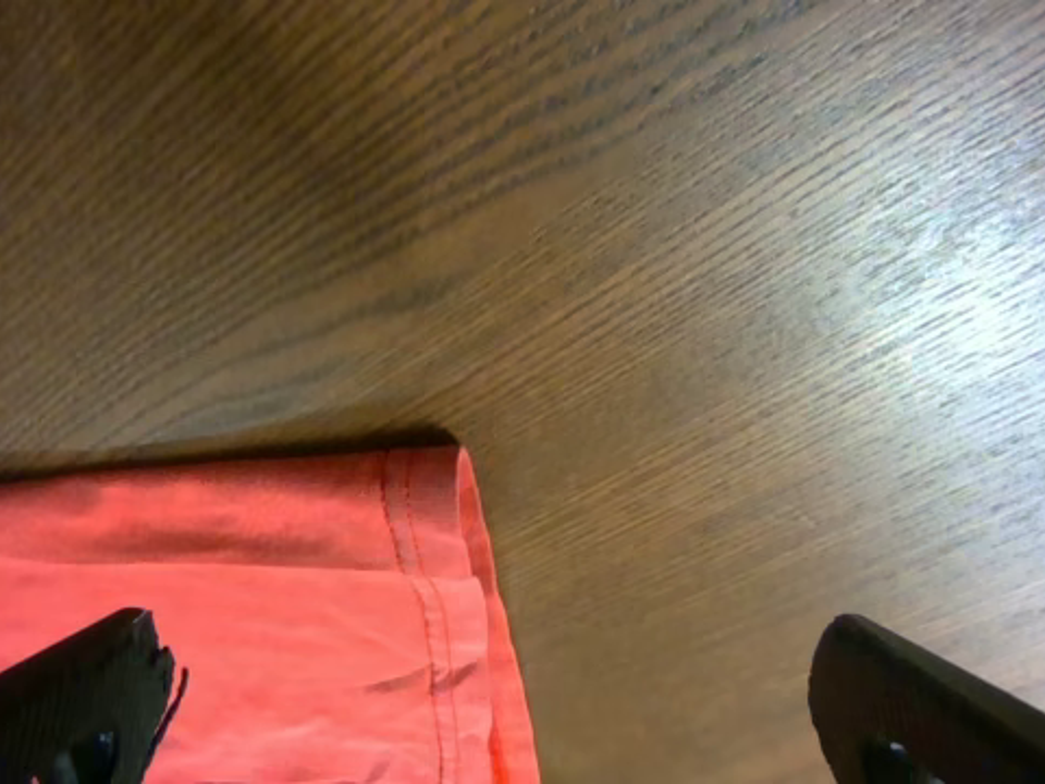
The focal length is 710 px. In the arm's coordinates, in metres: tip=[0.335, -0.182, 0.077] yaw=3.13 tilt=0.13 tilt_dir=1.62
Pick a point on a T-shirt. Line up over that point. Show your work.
T-shirt: pixel (125, 589)
Going straight down, the gripper lands at: (487, 345)
Offset right in the image: about -0.109 m
Offset up in the image: about -0.082 m
Image right, in the arm's axes = (cos(yaw), sin(yaw)) = (cos(3.13), sin(3.13)) = (-1.000, 0.012)
Image up, in the arm's axes = (-sin(yaw), cos(yaw)) = (-0.012, -1.000)
Move = offset right * image right + offset up * image up = -0.109 * (-1.000, 0.012) + (-0.082) * (-0.012, -1.000) = (0.110, 0.081) m
Target = tip + move = (0.335, -0.182) + (0.110, 0.081) = (0.445, -0.101) m
Length of the move = sqrt(0.110^2 + 0.081^2) = 0.137 m
Lined up before the move (within 0.02 m)? 0.137 >= 0.02, so no
